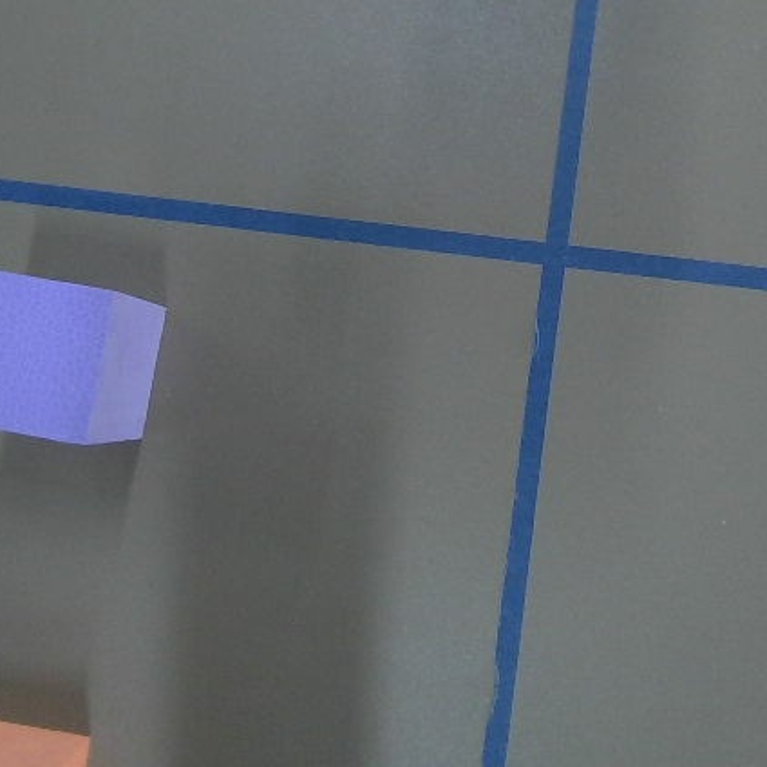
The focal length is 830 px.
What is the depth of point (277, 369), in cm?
37.8
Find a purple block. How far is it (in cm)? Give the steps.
Pixel: (49, 355)
Edges: (38, 436), (67, 282)
Size in the image = sqrt((67 - 38)^2 + (436 - 282)^2) = 157 px
Physical size ≈ 6.0 cm
Depth = focal length * physical size / size in the image = 830 * 6.0 / 157 = 31.7 cm
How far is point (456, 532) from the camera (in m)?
0.370
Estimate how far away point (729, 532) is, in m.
0.364
